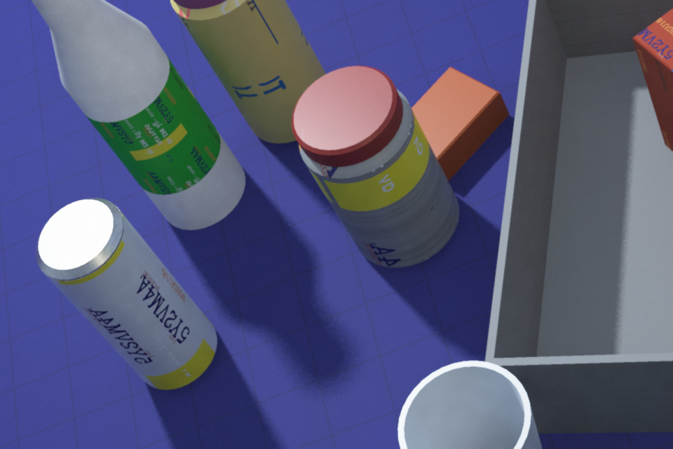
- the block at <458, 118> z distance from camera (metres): 0.926
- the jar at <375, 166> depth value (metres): 0.828
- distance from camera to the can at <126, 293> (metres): 0.837
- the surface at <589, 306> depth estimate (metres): 0.845
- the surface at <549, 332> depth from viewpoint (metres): 0.844
